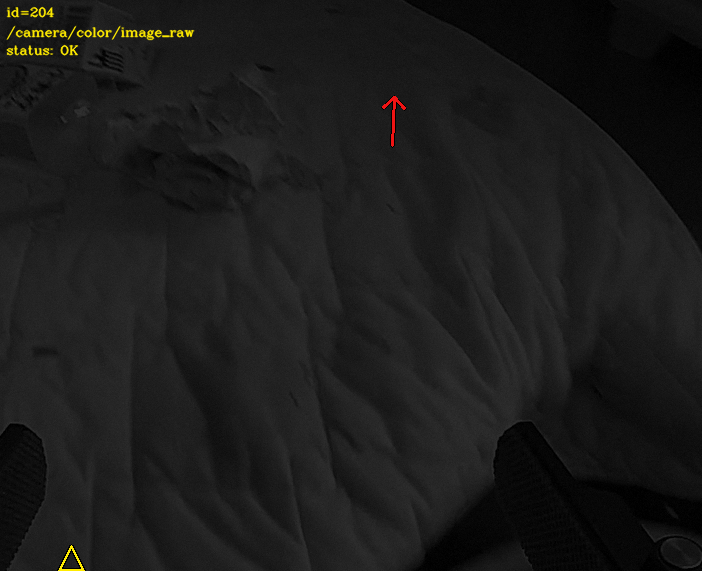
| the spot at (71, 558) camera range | 187 mm. |
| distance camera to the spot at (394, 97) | 338 mm. |
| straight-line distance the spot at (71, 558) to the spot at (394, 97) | 285 mm. |
